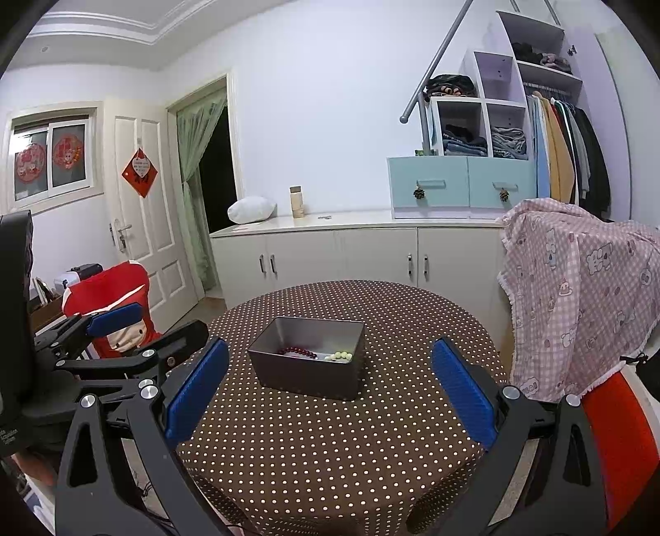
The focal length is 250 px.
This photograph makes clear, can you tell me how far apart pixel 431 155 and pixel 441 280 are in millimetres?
564

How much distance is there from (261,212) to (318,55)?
1.16 meters

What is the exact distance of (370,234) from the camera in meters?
1.11

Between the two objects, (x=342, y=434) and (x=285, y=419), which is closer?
(x=342, y=434)

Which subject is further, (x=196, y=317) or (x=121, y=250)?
(x=196, y=317)

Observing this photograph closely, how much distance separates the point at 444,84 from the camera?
88.2cm

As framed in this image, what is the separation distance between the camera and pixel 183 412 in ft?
0.21

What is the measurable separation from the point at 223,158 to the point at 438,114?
6.095 feet

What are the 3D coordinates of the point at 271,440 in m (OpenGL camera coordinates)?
(-0.067, -0.198, -0.242)

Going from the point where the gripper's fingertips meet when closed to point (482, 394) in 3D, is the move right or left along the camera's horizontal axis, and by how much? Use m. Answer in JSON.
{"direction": "right", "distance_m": 0.051}

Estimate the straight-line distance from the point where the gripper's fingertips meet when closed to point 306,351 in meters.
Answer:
0.29

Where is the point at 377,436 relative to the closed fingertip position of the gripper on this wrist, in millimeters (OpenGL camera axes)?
(52, -149, -106)

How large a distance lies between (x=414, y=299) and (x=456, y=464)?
379 mm

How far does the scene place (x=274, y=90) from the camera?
1.42 metres

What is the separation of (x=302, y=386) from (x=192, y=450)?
171 mm

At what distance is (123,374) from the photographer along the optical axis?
80mm

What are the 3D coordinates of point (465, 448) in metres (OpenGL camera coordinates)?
(0.146, -0.191, -0.191)

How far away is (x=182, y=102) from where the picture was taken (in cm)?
169.0

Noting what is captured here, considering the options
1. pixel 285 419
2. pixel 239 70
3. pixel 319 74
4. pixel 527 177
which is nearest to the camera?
pixel 285 419

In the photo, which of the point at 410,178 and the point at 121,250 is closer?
the point at 410,178

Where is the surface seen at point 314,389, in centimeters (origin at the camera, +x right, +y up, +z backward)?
(-1.9, -15.4, -30.2)

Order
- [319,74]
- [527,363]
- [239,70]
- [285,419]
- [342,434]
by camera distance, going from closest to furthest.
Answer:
[342,434], [285,419], [527,363], [319,74], [239,70]

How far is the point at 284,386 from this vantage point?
31.6cm

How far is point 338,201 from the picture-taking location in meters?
1.56

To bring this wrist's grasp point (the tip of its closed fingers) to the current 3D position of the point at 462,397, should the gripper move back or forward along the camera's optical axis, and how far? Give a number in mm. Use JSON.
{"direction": "back", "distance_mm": 51}

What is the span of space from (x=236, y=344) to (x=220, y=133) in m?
2.19

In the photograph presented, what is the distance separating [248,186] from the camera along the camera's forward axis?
1.74 m
